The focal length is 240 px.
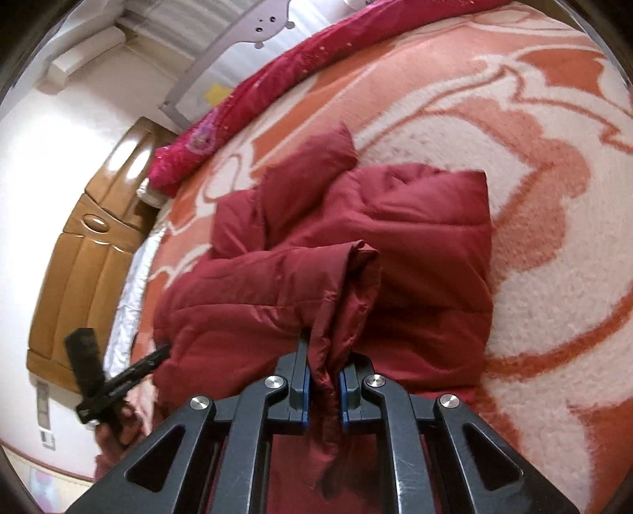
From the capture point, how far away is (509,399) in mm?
95

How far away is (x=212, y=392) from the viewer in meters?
0.144

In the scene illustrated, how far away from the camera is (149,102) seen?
1.074 meters

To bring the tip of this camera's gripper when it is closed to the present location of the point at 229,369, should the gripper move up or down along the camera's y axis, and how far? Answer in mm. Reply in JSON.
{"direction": "down", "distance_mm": 26}

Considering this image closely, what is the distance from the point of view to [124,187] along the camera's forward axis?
3.196 feet

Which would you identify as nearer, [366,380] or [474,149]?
[366,380]

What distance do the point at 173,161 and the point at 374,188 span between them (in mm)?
1076

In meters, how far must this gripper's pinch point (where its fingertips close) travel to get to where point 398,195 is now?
0.092

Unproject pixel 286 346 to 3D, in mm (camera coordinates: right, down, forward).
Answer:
(-18, 39, 122)

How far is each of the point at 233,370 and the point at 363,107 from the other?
37.5 cm

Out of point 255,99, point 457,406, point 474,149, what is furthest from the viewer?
point 255,99

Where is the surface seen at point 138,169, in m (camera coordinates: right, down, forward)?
(-1.083, -0.606, 1.052)

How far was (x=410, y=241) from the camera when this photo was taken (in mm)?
110

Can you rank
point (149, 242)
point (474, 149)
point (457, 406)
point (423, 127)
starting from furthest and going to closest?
point (149, 242) → point (423, 127) → point (474, 149) → point (457, 406)

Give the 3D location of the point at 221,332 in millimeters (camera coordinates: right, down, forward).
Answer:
(-67, 41, 150)

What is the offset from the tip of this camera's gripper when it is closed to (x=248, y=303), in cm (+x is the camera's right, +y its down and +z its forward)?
(-4.4, -1.7, 1.1)

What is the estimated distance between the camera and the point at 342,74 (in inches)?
17.01

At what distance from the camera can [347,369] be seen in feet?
0.289

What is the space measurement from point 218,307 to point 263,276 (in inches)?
1.79

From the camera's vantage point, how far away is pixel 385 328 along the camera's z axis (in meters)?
0.118

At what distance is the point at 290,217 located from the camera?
0.241 meters

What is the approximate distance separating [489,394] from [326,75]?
71.4 cm

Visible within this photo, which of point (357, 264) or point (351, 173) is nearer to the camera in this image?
point (357, 264)

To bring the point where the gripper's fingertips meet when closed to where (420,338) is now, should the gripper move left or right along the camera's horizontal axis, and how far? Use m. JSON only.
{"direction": "right", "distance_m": 0.047}

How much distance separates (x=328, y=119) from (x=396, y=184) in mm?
262

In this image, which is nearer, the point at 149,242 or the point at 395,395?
the point at 395,395
